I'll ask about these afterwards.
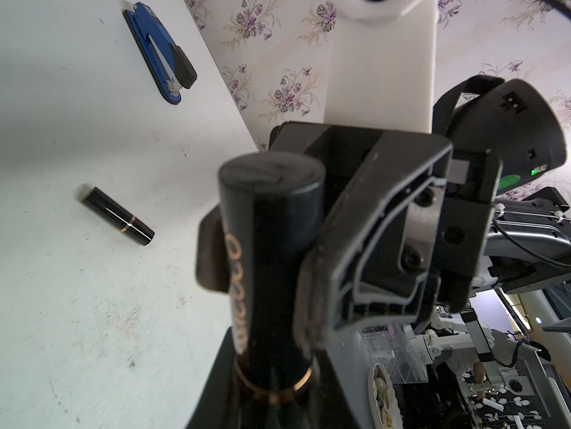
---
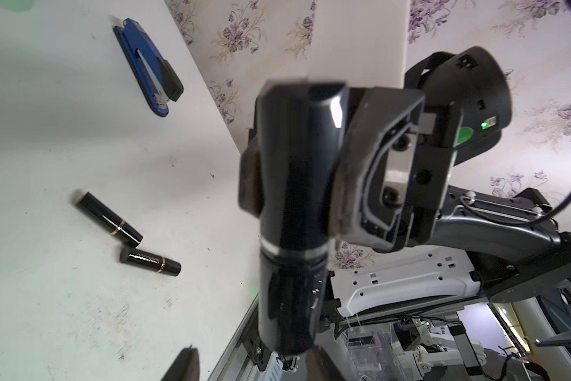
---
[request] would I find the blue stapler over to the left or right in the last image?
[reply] left
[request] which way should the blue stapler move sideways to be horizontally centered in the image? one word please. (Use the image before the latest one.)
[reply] right
